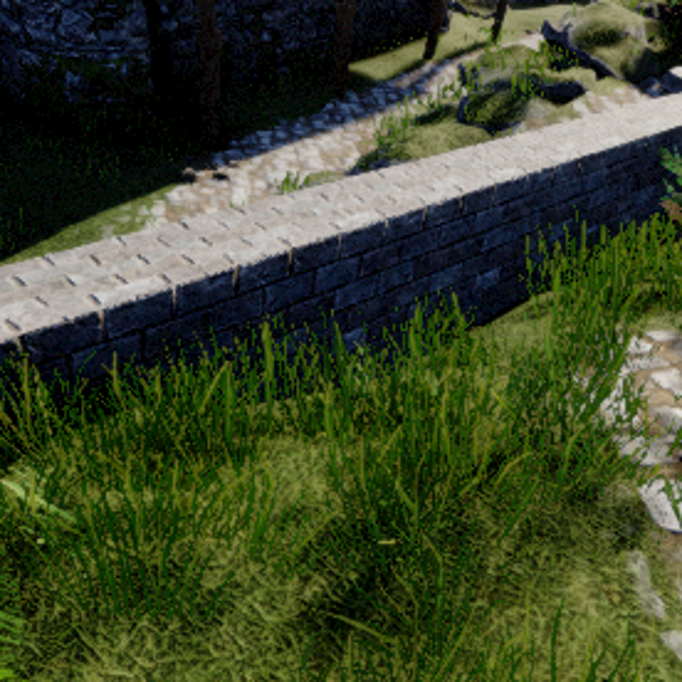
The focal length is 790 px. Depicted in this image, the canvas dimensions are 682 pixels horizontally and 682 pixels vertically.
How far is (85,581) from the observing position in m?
2.64

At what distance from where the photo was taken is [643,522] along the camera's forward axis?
3.07m

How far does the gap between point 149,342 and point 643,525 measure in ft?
8.41

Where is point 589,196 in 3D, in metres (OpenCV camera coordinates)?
(2.15, -1.21, 6.86)

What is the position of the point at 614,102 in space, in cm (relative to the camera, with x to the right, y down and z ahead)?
(487, -411, 1430)

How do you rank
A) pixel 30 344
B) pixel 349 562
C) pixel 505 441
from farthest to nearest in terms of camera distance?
pixel 30 344 → pixel 505 441 → pixel 349 562

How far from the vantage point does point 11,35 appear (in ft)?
51.1

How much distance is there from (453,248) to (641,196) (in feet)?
9.62

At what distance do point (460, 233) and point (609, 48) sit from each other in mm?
12032

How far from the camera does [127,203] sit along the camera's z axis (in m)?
13.7

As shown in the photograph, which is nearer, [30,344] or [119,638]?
[119,638]

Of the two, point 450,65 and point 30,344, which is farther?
point 450,65

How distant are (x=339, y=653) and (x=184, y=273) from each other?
2.30 metres

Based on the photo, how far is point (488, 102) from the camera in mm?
13619

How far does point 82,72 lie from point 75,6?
3.26ft

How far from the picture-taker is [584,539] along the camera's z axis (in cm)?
296

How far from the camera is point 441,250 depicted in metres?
5.66

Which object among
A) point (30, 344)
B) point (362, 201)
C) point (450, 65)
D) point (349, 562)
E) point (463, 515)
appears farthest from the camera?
point (450, 65)

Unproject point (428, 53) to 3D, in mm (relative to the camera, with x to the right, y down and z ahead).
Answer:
(2409, -7066, 21617)

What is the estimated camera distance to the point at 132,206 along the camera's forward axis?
1360 centimetres

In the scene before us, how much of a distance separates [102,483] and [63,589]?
59 cm

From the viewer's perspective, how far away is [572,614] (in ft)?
8.72
